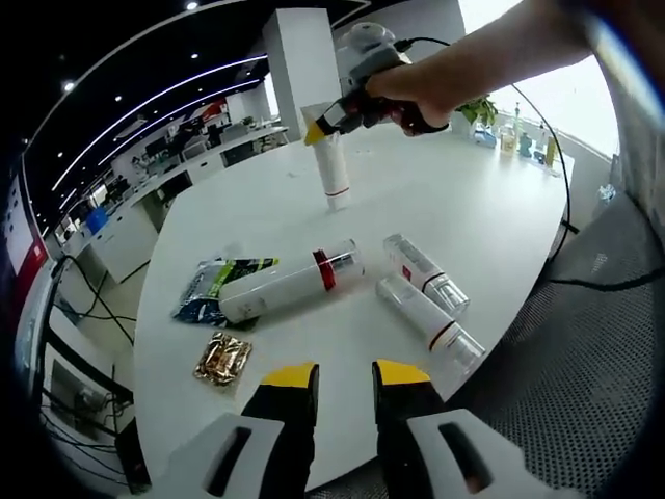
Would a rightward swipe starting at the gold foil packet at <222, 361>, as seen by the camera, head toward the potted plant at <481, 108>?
yes
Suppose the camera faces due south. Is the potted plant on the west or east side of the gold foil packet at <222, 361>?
west
